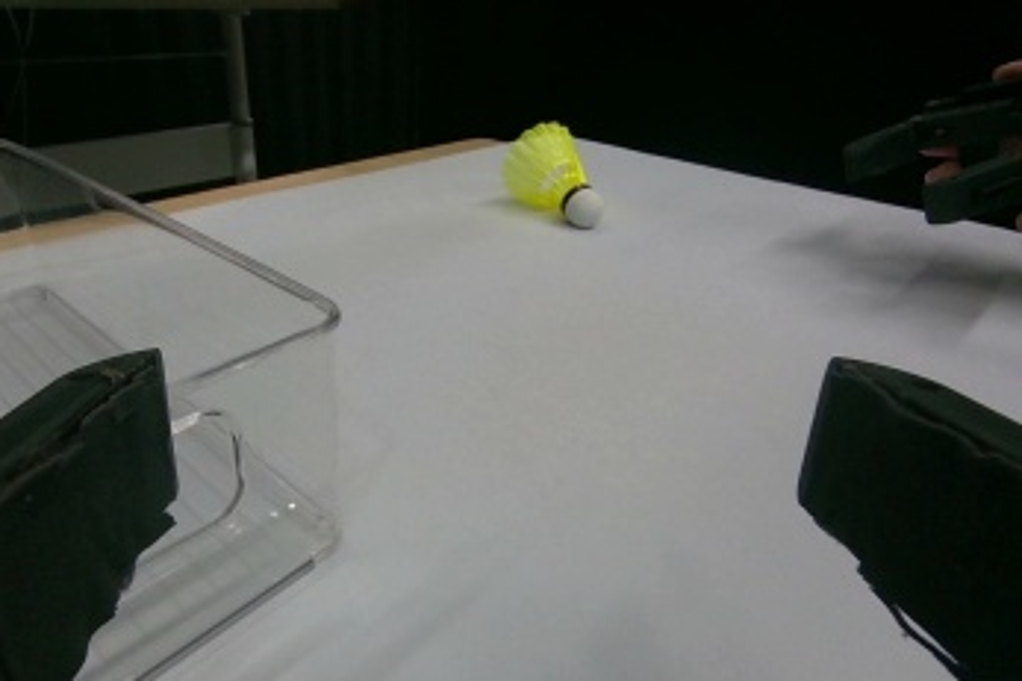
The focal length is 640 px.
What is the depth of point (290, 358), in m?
0.146
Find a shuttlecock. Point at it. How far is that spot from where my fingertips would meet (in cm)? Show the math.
Where the fingertips would meet: at (485, 390), depth ~ 11.2 cm
Shuttlecock: at (552, 169), depth ~ 46.1 cm
Ahead = object depth - fingertip depth = 46.1 - 11.2 = 34.9 cm
Right of the fingertips ~ 8.2 cm
Down from the fingertips ~ -13.9 cm
Total distance = sqrt(ahead**2 + right**2 + down**2) = sqrt(34.9**2 + 8.2**2 + (-13.9)**2) = 38.5 cm
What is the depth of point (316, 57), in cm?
148.9
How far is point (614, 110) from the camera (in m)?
1.040
